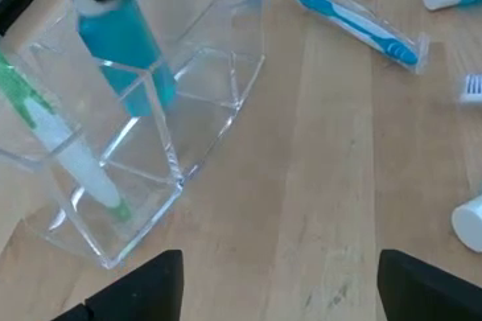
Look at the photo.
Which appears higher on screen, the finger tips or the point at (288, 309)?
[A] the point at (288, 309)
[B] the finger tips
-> B
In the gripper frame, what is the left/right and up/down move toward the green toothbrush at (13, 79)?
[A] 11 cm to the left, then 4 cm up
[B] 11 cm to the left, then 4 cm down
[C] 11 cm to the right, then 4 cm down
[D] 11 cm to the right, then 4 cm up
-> A
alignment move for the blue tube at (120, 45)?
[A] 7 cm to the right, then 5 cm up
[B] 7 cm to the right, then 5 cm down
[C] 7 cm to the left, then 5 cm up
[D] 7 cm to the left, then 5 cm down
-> C
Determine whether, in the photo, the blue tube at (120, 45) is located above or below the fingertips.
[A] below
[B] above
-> B
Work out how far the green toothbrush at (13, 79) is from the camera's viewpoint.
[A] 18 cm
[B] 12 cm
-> A
